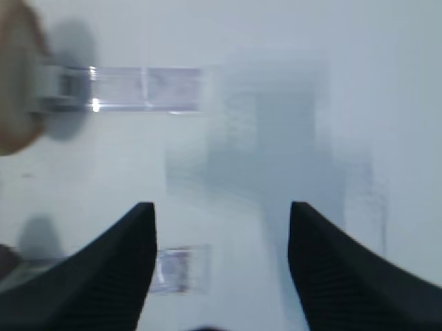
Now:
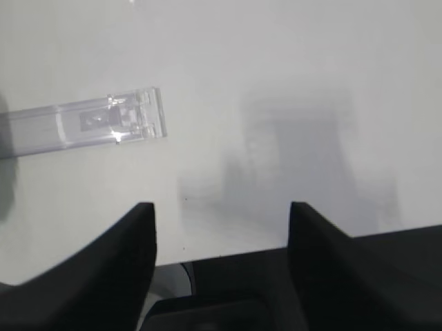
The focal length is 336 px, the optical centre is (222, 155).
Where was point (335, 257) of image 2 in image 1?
on the gripper
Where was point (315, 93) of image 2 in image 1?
out of view
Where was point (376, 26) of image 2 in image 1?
out of view
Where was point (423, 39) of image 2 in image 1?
out of view
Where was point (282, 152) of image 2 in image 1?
out of view
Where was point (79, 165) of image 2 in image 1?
out of view
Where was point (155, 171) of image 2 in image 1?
out of view
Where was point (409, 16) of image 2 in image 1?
out of view
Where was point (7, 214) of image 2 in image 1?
out of view
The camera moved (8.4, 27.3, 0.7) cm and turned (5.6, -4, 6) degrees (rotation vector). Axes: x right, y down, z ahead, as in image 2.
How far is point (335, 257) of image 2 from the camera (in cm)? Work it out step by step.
Same point in image 1: it moves with the camera, so can't triangulate
Depth ~ 8.2 cm
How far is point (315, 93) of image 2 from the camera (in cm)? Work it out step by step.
Same point in image 1: out of view, so can't triangulate
Depth ~ 26.3 cm
